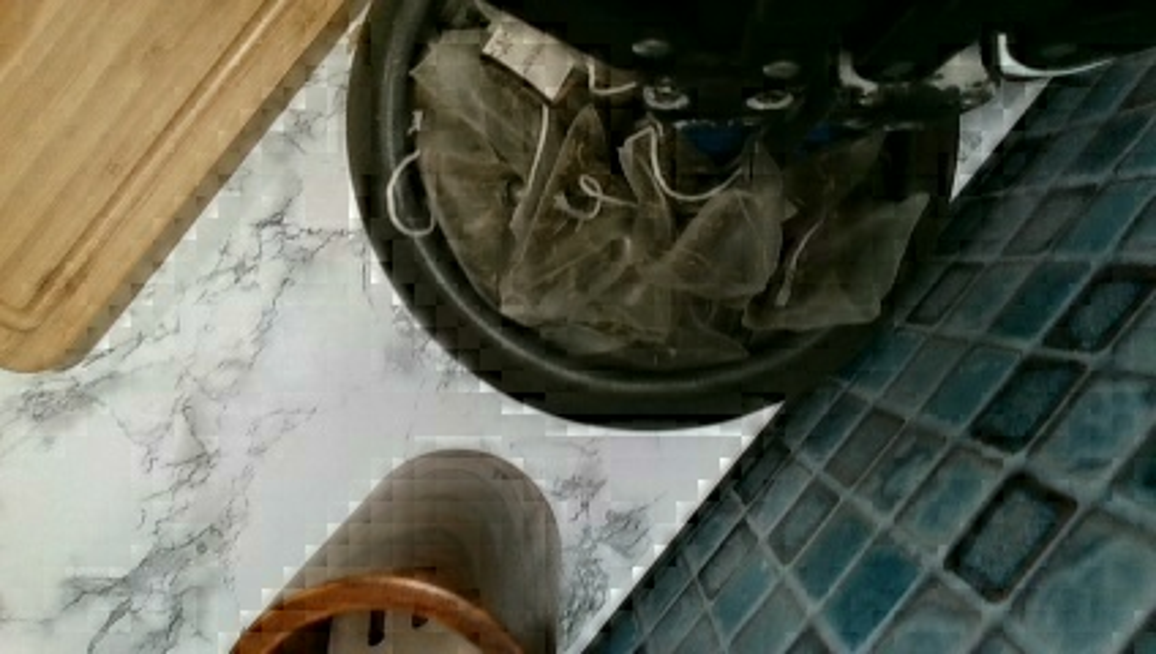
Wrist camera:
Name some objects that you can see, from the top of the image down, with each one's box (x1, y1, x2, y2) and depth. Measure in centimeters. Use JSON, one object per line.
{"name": "wooden cutting board", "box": [0, 0, 352, 371], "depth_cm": 32.8}
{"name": "black round bowl", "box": [346, 0, 960, 428], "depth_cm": 21.1}
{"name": "tea bag", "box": [412, 30, 559, 305], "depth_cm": 20.4}
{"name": "tea bag", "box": [502, 106, 671, 341], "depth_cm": 20.7}
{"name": "tea bag", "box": [782, 134, 886, 213], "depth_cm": 21.2}
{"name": "tea bag", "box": [744, 193, 930, 332], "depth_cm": 20.0}
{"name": "tea bag", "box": [600, 297, 750, 371], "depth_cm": 21.3}

